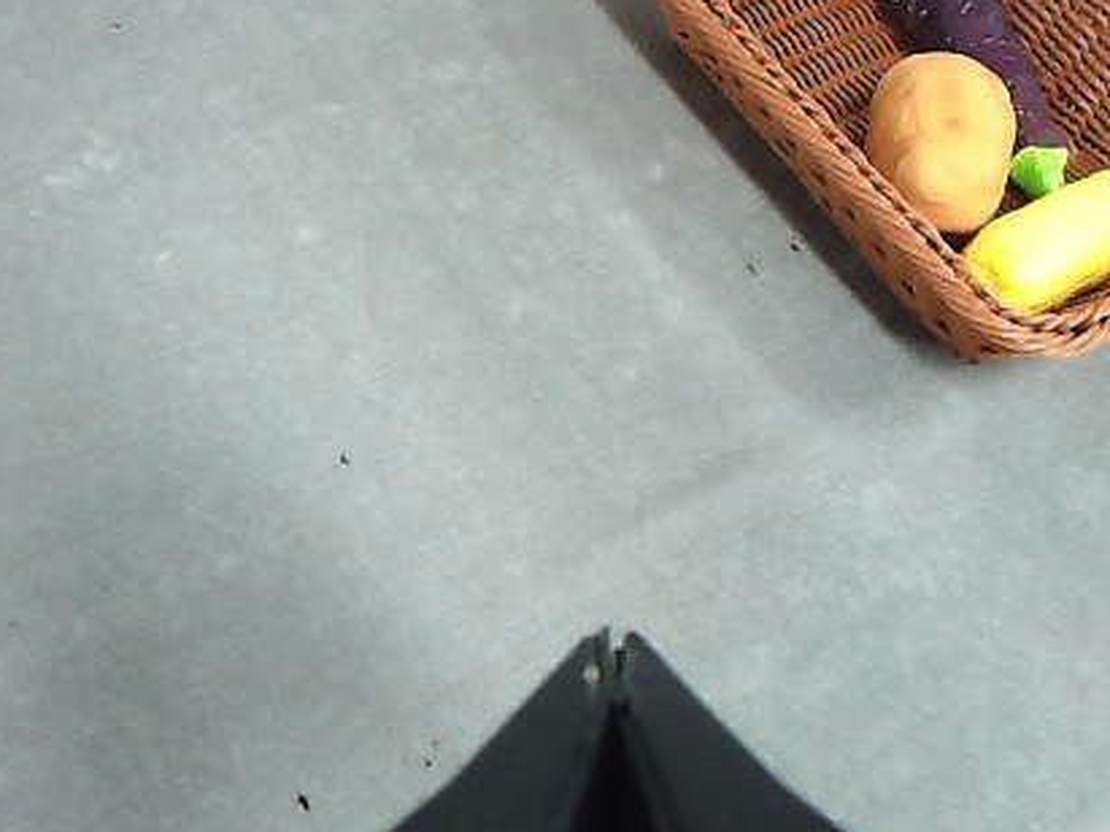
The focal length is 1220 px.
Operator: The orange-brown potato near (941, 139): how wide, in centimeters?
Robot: About 5.8 cm.
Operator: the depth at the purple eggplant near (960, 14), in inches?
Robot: About 21.6 in.
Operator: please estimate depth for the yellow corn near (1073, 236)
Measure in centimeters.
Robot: About 47.9 cm.
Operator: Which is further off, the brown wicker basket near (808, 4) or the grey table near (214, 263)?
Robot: The brown wicker basket.
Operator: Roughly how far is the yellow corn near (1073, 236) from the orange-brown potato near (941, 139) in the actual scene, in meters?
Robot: About 0.064 m.
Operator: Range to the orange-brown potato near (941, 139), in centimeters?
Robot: About 47.8 cm.
